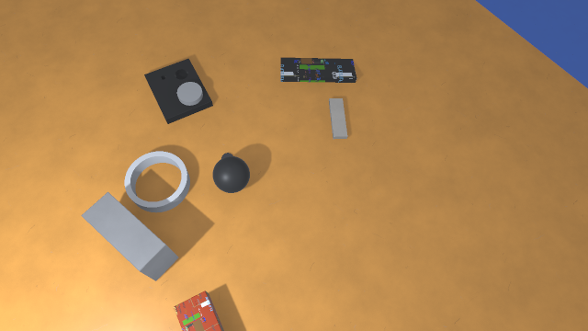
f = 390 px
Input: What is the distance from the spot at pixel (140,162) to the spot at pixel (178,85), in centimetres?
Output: 15.9
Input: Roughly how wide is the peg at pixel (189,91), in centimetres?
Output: 4.2
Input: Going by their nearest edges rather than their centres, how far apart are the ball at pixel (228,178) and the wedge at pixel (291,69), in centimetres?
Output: 18.5
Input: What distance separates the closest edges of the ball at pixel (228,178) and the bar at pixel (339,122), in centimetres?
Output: 15.7
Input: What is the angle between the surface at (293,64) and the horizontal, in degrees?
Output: 13
